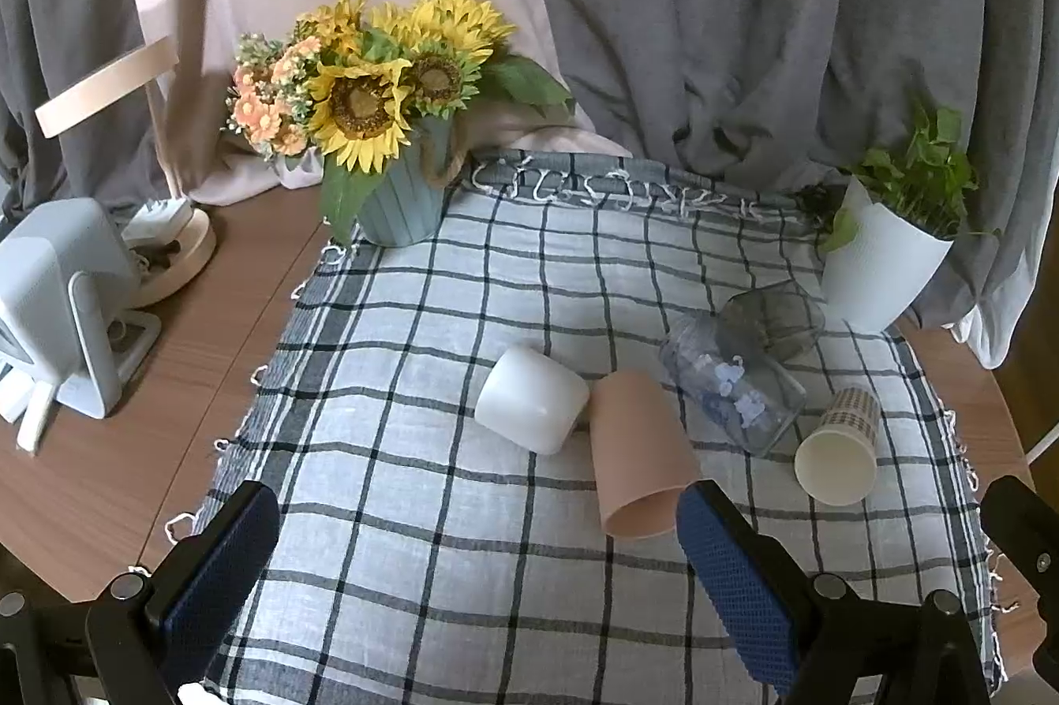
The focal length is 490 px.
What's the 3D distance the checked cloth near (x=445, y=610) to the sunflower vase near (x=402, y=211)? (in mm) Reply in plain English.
The actual distance between the checked cloth near (x=445, y=610) and the sunflower vase near (x=402, y=211) is close to 379 millimetres.
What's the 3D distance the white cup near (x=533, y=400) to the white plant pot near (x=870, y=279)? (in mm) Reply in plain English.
The actual distance between the white cup near (x=533, y=400) and the white plant pot near (x=870, y=279) is close to 394 millimetres.
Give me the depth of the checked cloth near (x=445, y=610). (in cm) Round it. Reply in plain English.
The checked cloth near (x=445, y=610) is at a depth of 28 centimetres.
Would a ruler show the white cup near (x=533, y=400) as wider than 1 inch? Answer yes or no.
yes
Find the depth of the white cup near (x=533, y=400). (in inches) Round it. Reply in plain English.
The distance between the lens and the white cup near (x=533, y=400) is 13 inches.
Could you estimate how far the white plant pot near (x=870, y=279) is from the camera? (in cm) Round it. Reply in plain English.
From the viewpoint of this photo, the white plant pot near (x=870, y=279) is 38 centimetres away.
